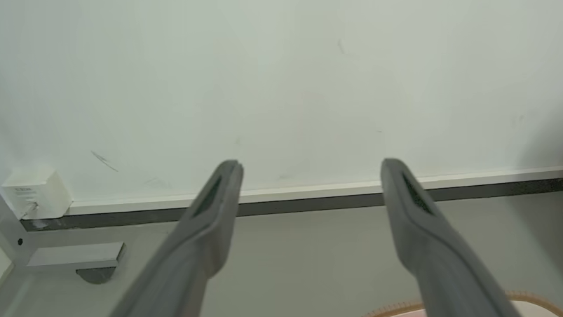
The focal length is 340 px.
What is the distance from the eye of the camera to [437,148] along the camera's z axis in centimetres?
69.1

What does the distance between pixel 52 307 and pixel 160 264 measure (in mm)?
736

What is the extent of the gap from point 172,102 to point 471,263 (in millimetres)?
617

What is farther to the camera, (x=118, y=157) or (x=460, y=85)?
(x=118, y=157)

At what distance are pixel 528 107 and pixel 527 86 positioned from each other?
0.050 meters

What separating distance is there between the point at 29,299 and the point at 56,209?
171 millimetres

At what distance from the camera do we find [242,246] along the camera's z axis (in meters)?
0.719

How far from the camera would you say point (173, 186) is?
0.742m

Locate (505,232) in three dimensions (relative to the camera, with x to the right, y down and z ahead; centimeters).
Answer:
(46.4, 15.5, 68.0)

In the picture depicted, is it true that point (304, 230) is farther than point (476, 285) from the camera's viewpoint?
Yes

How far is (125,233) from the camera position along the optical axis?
0.773 m

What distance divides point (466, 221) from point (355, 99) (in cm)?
36.7

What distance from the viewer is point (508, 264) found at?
0.620m

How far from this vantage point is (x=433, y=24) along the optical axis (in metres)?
0.539

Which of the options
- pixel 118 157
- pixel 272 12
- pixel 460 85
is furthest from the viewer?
pixel 118 157

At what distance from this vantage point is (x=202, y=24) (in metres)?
0.543

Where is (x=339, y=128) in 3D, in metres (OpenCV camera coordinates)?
(0.114, -0.059, 0.660)

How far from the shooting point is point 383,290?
0.609 m

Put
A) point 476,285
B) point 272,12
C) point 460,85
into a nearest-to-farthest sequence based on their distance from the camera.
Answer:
point 476,285 → point 272,12 → point 460,85

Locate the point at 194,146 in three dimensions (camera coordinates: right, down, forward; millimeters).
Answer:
(-170, -25, 682)

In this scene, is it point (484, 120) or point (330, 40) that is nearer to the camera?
point (330, 40)

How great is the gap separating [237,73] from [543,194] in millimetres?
740

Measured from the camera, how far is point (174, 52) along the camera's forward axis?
57.0 centimetres
